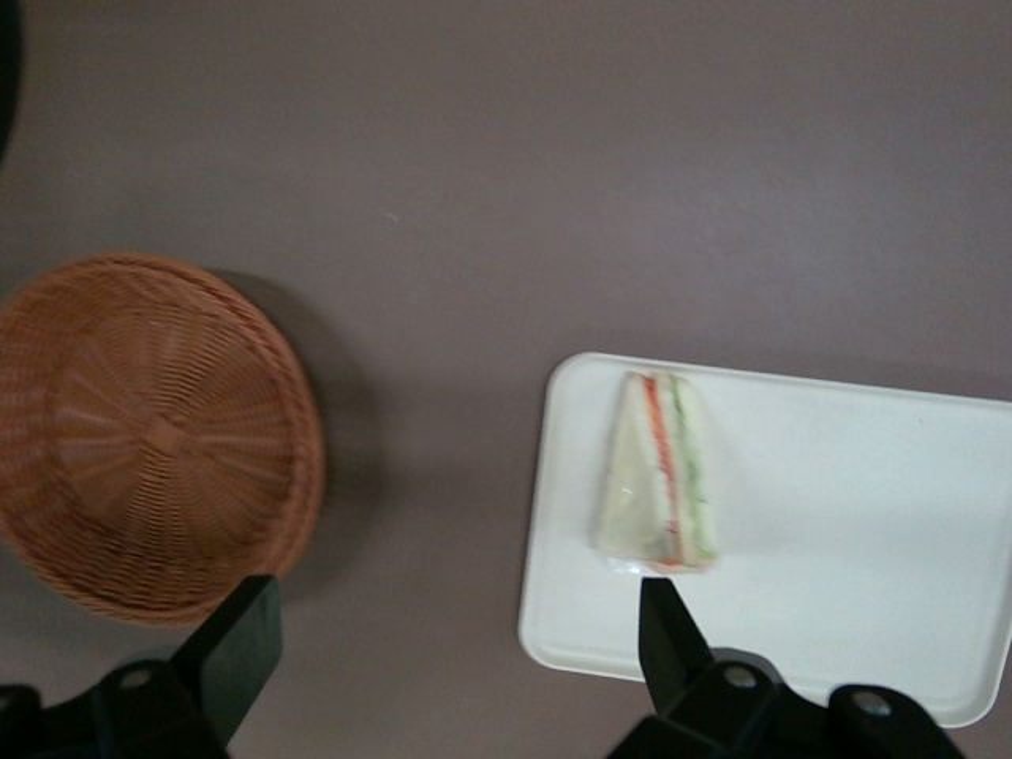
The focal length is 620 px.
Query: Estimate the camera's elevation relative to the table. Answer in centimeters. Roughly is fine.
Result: 48 centimetres.
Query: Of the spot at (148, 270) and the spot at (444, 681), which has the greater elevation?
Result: The spot at (148, 270).
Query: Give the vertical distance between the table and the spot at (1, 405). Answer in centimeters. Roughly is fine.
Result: 4 centimetres.
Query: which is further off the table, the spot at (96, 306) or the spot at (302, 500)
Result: The spot at (302, 500).
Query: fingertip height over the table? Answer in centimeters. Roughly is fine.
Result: 33 centimetres.
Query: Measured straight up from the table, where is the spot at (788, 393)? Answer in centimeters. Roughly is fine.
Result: 0 centimetres.
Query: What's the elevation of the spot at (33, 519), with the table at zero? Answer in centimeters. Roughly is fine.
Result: 4 centimetres.
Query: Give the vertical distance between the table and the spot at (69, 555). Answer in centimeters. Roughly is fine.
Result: 4 centimetres.
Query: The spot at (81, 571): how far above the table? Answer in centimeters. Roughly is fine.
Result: 4 centimetres.
